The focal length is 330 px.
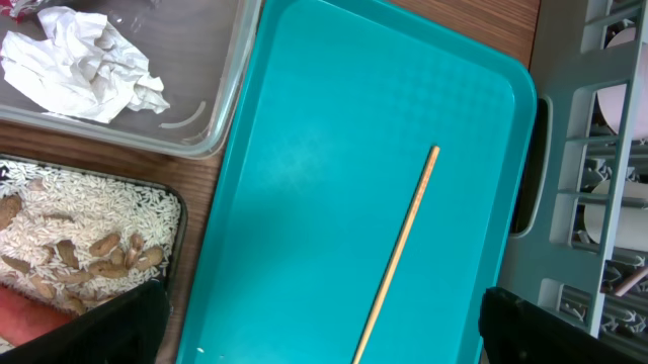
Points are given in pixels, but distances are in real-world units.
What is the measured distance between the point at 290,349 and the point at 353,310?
0.227 feet

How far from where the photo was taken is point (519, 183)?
0.358 meters

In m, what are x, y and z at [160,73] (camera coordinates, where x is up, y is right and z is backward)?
(0.088, -0.131, -0.261)

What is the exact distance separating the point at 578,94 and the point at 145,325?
39.9 centimetres

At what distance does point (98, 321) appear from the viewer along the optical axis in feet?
0.224

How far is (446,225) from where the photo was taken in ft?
1.135

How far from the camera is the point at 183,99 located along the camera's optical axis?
26.6 centimetres

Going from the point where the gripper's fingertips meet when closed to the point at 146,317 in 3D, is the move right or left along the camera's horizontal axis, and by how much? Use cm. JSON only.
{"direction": "left", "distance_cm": 4.5}

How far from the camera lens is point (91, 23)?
0.215 m

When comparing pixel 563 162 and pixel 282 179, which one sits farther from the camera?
pixel 563 162

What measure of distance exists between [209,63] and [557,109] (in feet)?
1.126

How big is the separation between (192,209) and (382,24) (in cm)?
24.4

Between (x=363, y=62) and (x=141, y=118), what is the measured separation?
0.200 meters

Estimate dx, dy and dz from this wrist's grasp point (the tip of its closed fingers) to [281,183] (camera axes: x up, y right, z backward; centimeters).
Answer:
(3.3, -3.7, -19.9)

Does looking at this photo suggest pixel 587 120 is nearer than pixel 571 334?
No

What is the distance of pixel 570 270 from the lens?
29.7cm

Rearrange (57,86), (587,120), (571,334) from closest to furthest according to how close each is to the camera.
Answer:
(571,334) → (57,86) → (587,120)

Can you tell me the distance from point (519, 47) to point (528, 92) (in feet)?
0.189

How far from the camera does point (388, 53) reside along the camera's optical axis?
318 millimetres

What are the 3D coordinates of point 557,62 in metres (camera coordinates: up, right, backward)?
(0.128, 0.246, -0.345)

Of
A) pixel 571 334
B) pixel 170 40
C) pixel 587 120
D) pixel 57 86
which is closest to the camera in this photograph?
pixel 571 334

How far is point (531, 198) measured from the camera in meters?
0.345

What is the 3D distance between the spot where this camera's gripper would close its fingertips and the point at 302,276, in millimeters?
216

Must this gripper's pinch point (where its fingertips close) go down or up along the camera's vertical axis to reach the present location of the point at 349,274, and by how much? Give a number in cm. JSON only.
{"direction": "down", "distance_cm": 5.5}

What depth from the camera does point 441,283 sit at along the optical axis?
34.8 cm

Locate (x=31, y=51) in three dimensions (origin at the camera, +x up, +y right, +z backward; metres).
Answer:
(0.087, -0.193, -0.215)

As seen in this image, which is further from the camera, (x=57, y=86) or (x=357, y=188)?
(x=357, y=188)
